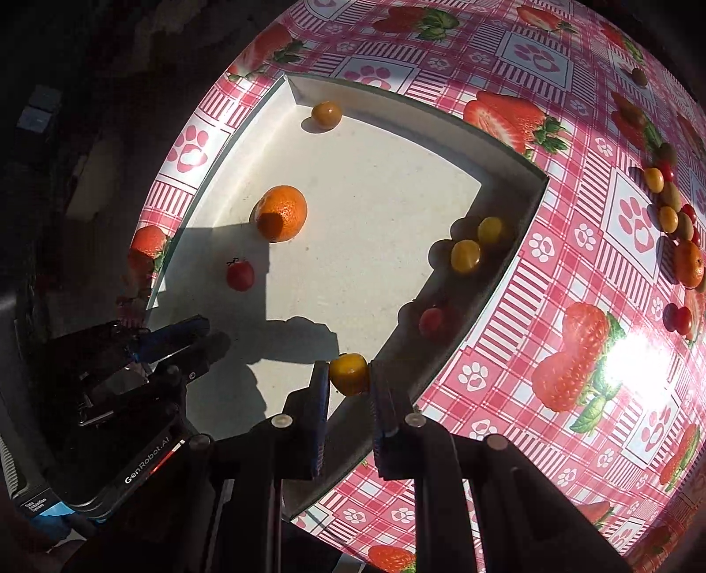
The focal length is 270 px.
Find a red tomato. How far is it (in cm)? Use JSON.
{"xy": [238, 275], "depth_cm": 18.1}
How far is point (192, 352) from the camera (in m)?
0.140
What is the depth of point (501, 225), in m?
0.128
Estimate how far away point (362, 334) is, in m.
0.172
